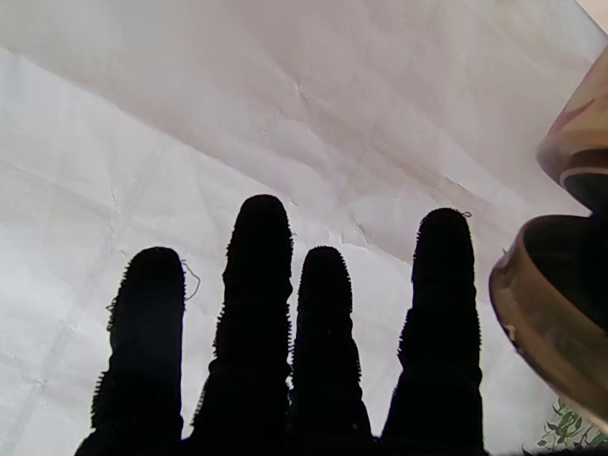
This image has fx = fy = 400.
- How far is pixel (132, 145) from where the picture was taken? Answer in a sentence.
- Its depth is about 22.8 centimetres.
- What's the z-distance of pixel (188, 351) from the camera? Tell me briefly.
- Somewhere near 26.5 centimetres.
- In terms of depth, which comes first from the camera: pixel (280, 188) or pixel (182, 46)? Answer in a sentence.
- The nearer one is pixel (182, 46).
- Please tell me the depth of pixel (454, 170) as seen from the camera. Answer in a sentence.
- Pixel (454, 170) sits about 32.3 centimetres away.
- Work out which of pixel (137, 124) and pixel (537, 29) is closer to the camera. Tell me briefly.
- pixel (137, 124)
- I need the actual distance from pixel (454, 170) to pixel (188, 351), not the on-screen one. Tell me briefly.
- About 24.4 centimetres, straight-line.
